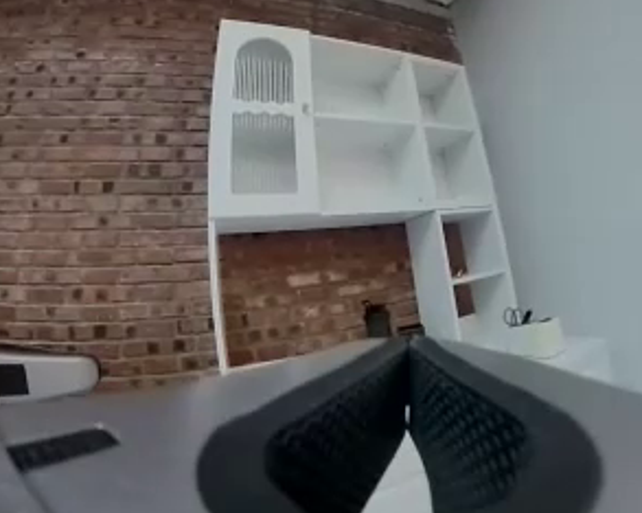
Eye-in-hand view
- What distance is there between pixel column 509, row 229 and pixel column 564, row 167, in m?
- approx. 0.40 metres
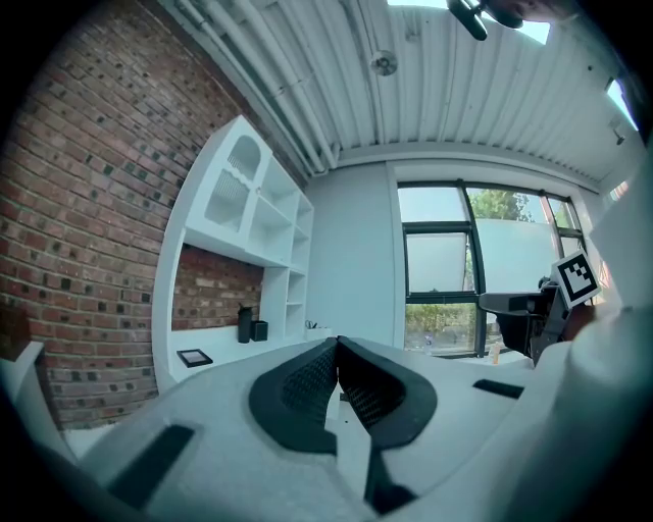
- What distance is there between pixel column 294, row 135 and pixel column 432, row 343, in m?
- approx. 2.58 metres
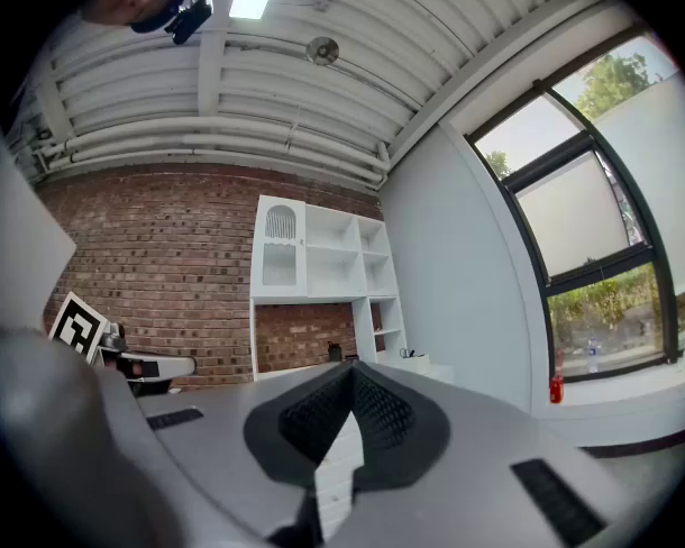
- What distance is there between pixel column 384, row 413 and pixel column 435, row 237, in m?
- approx. 1.44 metres
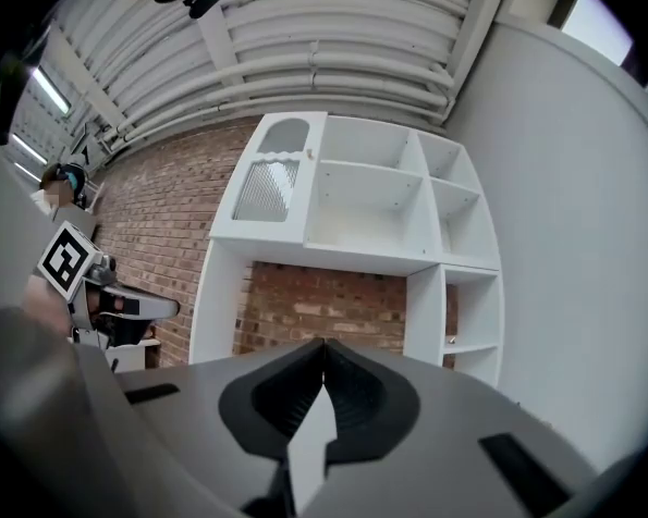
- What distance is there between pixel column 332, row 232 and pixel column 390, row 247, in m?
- approx. 0.26 metres
